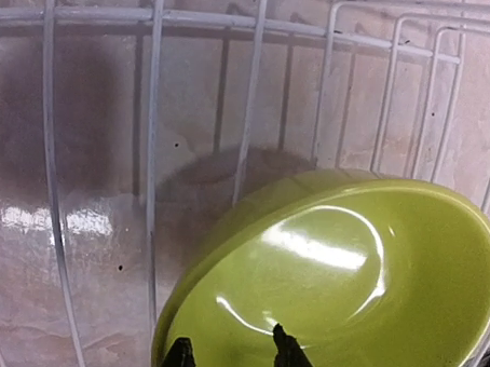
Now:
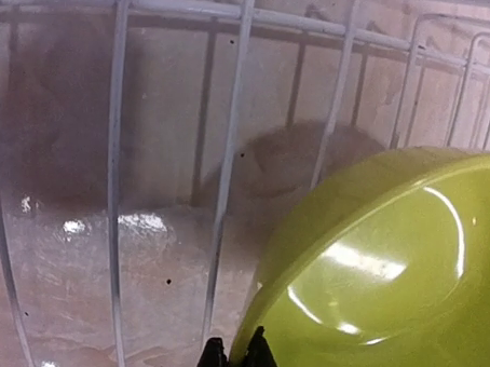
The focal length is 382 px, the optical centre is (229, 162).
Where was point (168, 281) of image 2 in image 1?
[120, 267]
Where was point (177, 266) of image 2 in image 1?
[127, 252]
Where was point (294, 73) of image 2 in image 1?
[219, 67]
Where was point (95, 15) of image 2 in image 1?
[35, 27]
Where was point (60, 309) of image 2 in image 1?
[24, 297]
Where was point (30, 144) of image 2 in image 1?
out of view
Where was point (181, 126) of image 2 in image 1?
[117, 121]
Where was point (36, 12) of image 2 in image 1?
out of view
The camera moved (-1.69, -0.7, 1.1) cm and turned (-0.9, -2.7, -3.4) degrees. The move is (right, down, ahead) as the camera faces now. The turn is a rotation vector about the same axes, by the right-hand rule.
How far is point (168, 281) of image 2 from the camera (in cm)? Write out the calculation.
Match in image 1: (120, 267)
Lens distortion: too large to triangulate
Depth by eye ≈ 13.8 cm
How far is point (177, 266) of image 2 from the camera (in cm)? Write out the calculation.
Match in image 1: (127, 252)
Lens distortion: too large to triangulate
Depth by eye ≈ 13.7 cm
